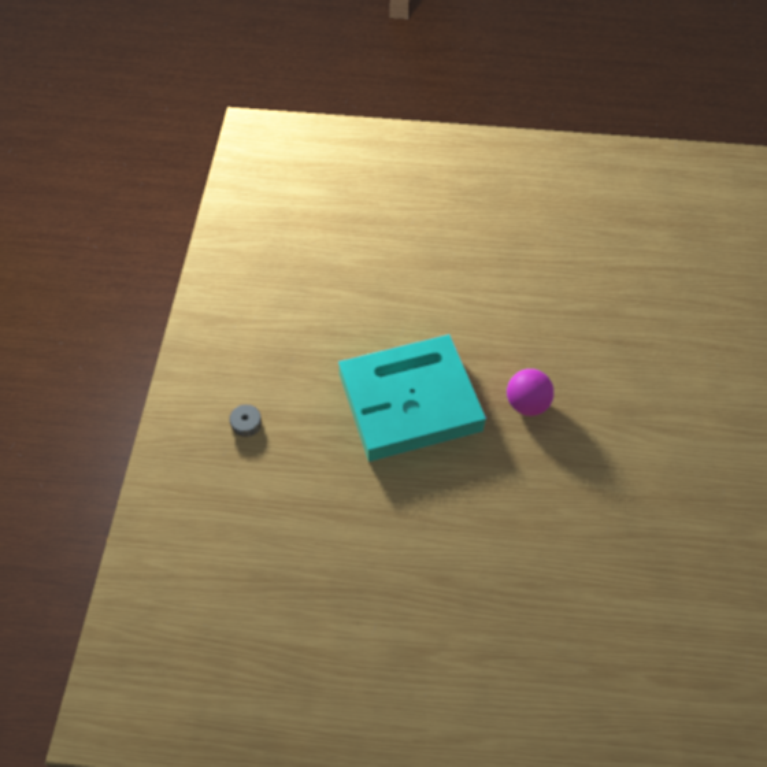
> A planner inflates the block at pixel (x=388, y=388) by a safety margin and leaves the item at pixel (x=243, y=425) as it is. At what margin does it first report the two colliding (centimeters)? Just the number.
11
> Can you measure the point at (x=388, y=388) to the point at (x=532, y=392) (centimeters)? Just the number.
17
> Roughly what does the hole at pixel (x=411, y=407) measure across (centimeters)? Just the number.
2
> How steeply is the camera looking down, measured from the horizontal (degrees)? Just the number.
58
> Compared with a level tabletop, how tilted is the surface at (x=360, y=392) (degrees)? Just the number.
0
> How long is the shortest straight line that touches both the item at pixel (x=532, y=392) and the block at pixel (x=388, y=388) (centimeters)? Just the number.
4
